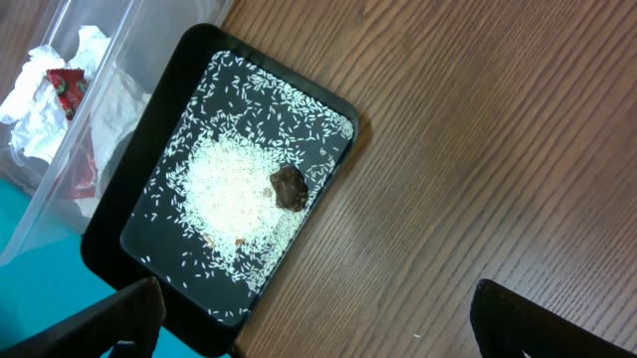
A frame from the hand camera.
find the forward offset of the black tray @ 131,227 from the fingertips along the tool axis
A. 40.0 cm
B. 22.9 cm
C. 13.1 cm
B.
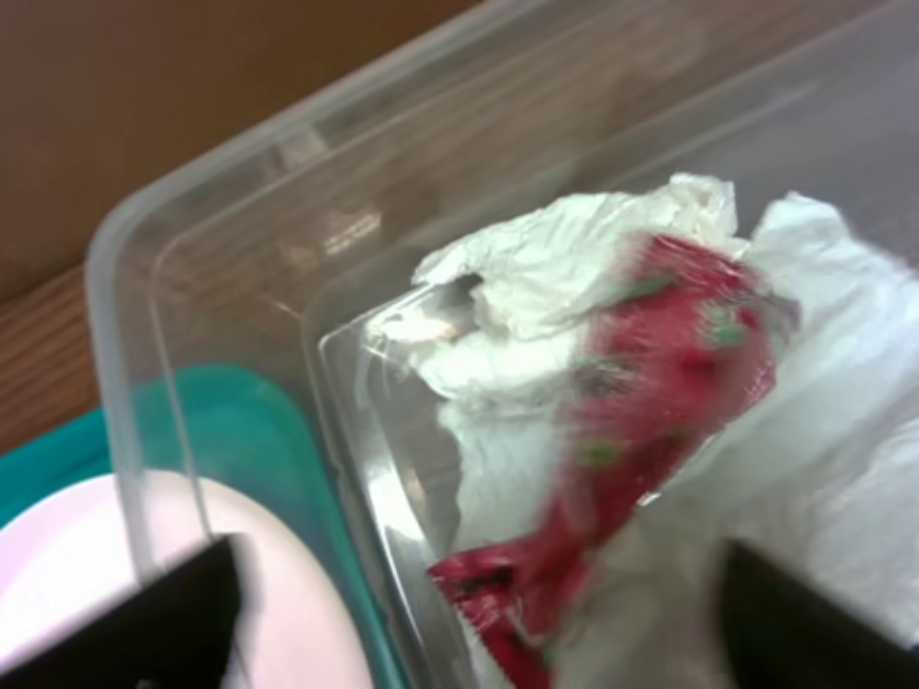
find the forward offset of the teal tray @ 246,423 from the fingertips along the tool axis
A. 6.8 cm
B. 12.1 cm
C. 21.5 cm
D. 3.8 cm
B.
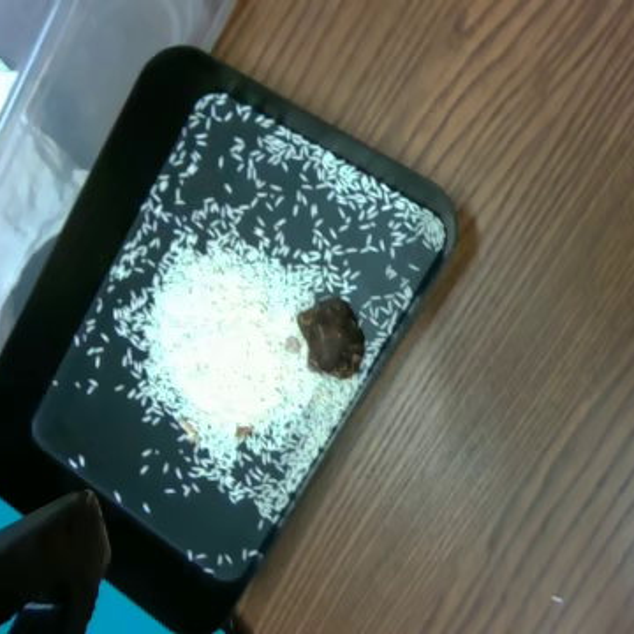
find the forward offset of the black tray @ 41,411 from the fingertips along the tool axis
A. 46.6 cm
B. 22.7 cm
B.
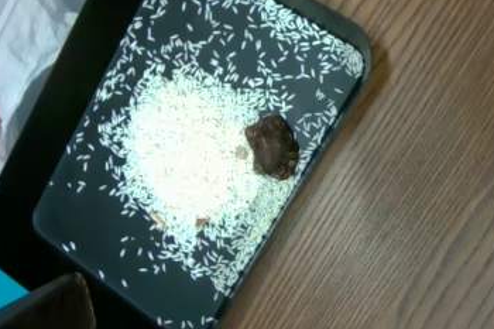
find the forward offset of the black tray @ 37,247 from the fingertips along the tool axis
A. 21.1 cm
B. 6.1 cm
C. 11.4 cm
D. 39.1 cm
A.
